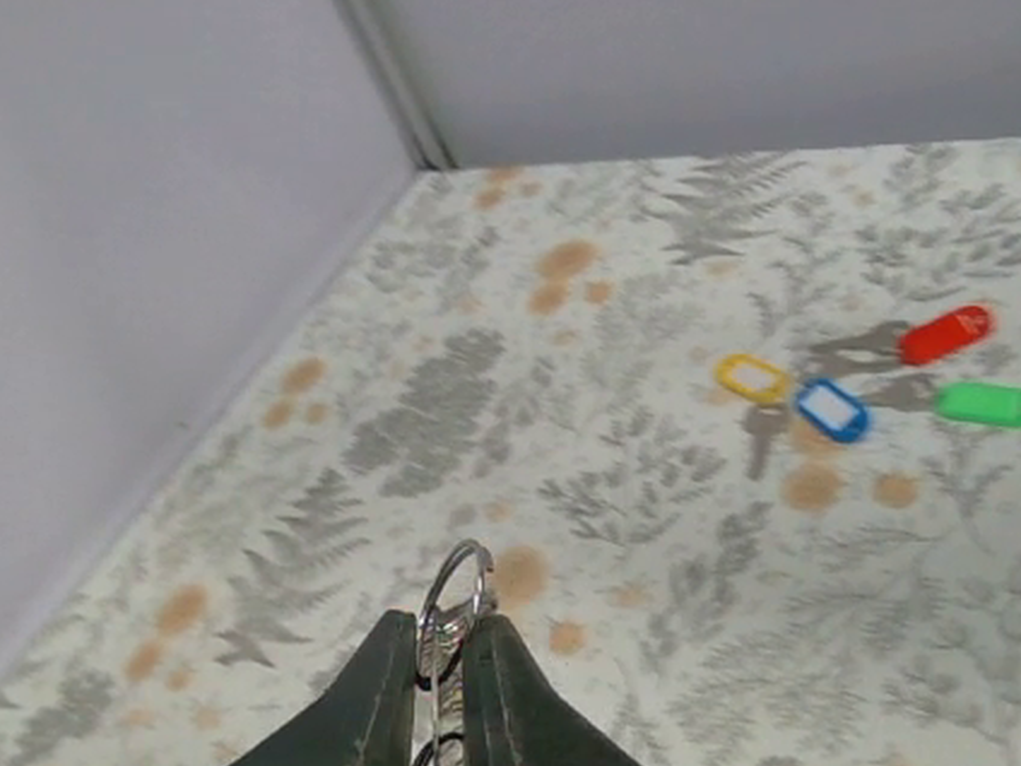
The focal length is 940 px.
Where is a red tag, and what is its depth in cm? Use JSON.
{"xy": [964, 326], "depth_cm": 48.3}
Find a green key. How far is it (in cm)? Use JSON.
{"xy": [969, 401], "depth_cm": 45.6}
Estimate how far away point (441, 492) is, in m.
0.582
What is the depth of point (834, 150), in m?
0.631
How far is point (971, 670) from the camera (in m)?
0.379
